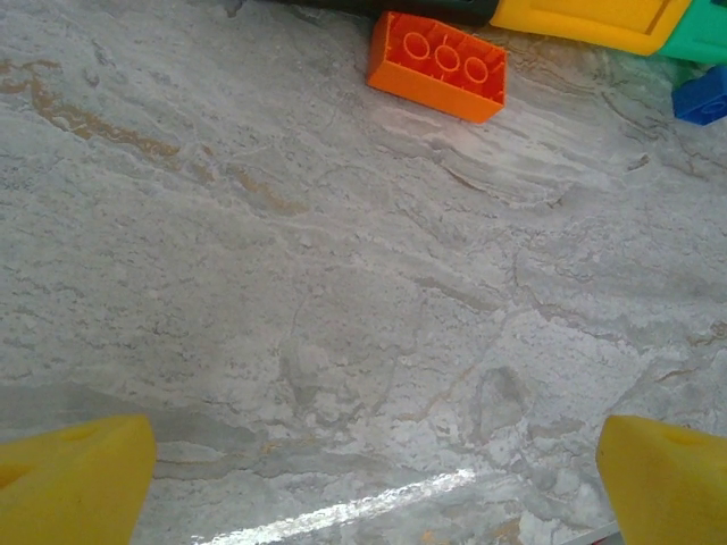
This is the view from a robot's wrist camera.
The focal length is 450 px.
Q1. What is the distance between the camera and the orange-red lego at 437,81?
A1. 7.7 in

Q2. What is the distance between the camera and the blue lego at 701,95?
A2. 11.2 in

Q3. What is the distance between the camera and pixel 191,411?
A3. 6.3 in

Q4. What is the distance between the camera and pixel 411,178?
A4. 8.3 in

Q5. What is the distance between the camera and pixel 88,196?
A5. 6.2 in

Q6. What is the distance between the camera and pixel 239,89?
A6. 7.3 in

